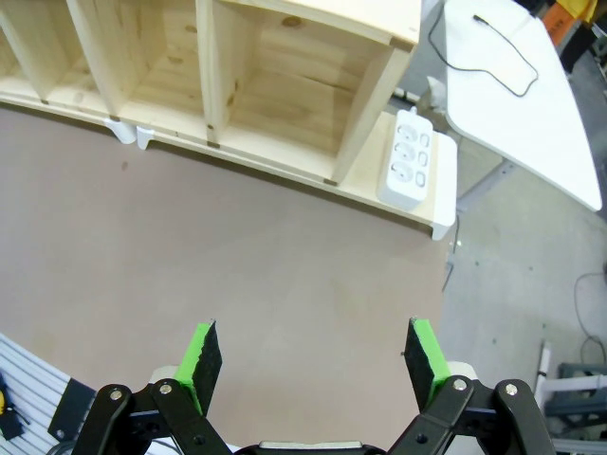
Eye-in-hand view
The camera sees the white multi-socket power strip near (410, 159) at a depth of 52.4 centimetres.
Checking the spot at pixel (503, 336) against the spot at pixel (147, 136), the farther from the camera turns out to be the spot at pixel (503, 336).
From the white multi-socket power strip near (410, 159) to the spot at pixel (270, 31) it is 30.3 centimetres.
